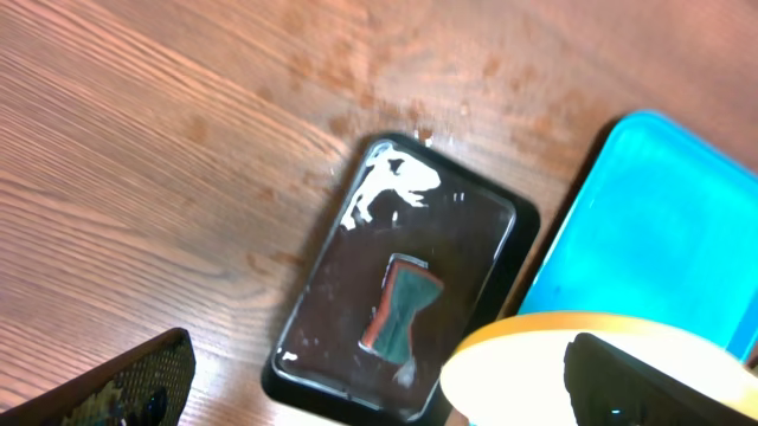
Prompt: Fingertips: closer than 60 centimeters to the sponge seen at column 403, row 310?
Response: Yes

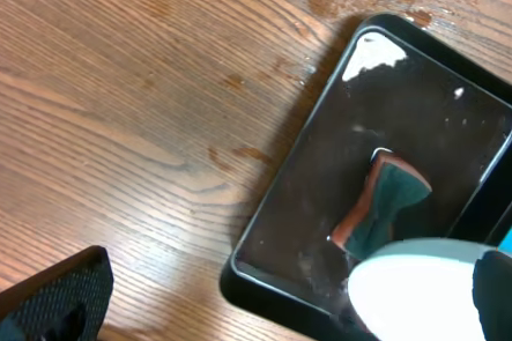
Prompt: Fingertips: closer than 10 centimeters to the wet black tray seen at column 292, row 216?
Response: No

